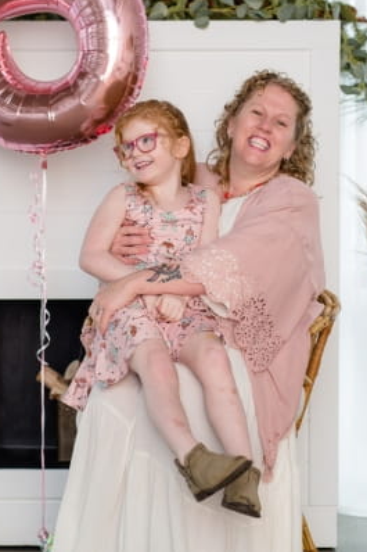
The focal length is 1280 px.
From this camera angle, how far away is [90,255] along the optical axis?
3.28 m

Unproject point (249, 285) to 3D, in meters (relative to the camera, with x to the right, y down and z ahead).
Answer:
(0.16, 0.02, 3.09)

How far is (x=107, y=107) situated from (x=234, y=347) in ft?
2.91

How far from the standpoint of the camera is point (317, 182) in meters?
3.94

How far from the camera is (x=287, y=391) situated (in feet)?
10.2

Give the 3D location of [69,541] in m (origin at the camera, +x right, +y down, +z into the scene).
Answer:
(-0.28, 0.65, 3.13)

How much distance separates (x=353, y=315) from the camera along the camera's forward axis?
15.7 feet

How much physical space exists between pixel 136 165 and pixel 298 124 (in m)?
0.47

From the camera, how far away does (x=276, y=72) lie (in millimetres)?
3698

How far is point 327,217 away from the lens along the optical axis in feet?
12.9

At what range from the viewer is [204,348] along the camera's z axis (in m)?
2.96

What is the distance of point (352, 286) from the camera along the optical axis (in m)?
4.81

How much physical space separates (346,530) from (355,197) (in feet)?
3.87

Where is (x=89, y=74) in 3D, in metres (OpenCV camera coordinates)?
(-0.26, -0.56, 3.58)

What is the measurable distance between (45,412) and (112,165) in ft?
2.63

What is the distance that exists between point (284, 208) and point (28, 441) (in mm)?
1266

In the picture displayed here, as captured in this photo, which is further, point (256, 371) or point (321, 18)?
point (321, 18)

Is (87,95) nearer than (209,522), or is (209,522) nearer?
(209,522)

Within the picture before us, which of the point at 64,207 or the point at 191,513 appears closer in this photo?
the point at 191,513

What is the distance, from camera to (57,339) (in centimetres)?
405

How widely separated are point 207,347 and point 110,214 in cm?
52
